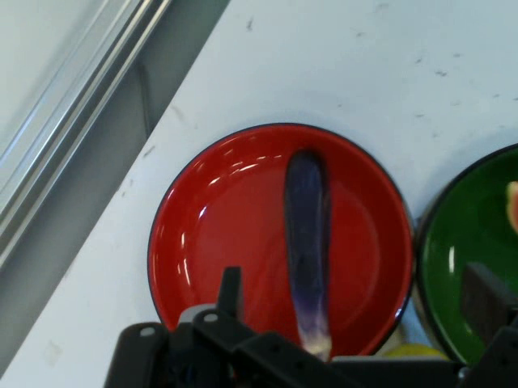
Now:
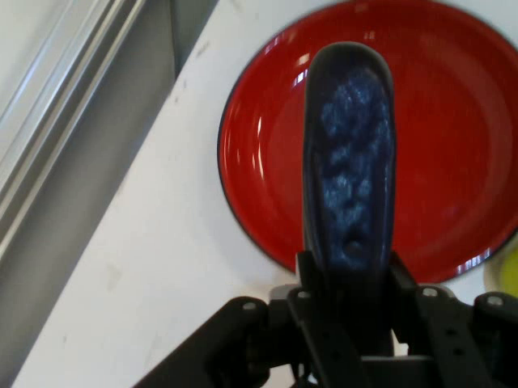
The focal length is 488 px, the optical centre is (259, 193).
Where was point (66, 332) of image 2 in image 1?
out of view
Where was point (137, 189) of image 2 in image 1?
[82, 274]
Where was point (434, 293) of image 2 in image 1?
on the gripper
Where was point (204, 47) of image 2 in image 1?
[150, 150]
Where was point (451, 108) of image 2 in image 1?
[346, 223]
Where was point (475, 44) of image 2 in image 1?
[365, 172]
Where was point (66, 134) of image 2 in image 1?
[27, 217]
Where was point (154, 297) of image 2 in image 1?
[86, 375]
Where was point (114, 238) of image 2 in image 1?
[57, 318]
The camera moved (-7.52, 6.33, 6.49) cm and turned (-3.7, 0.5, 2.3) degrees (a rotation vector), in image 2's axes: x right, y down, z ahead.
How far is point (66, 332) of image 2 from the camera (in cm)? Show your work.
In image 1: out of view, so can't triangulate
Depth by eye ≈ 44.1 cm
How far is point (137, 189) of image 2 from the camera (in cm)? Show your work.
In image 1: (82, 274)
Lens distortion: small
With the camera's turn undone = (82, 274) rotated by (3.7, -0.5, -2.3) degrees = (82, 249)
Shift in y = 249 - 189 = 60 px
Pixels from centre = 249 - 193 = 56 px
Depth = (focal length * move down - pixels from centre * move ahead) / shift = (488 * 6.33 - 56 * 6.49) / 60 = (3089.04 - 363.44) / 60 = 2725.6 / 60 = 45.4 cm
